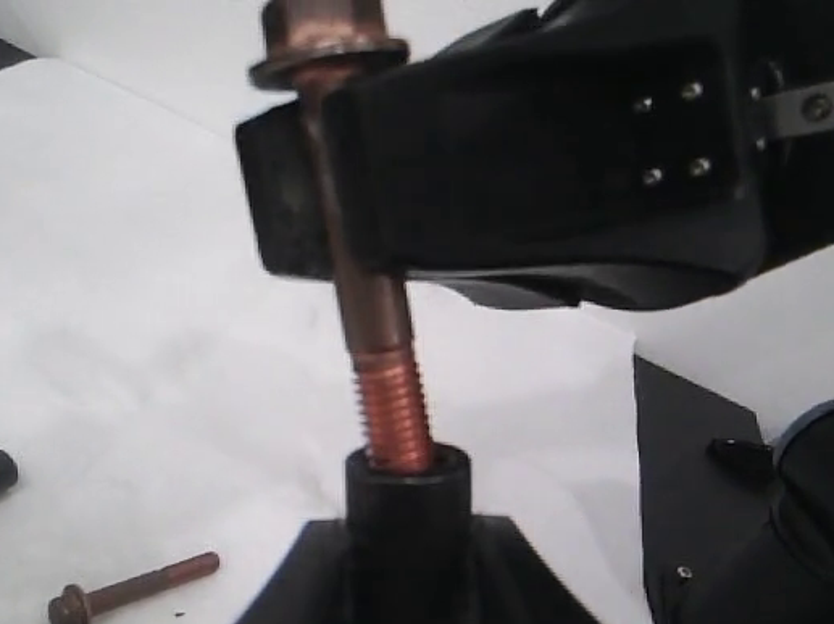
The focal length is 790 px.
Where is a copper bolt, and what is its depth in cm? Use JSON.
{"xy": [70, 611], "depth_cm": 30.2}
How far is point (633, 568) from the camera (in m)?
0.44
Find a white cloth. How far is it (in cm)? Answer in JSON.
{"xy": [84, 318], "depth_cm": 45.0}
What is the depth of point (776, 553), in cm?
36.1
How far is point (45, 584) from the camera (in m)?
0.32
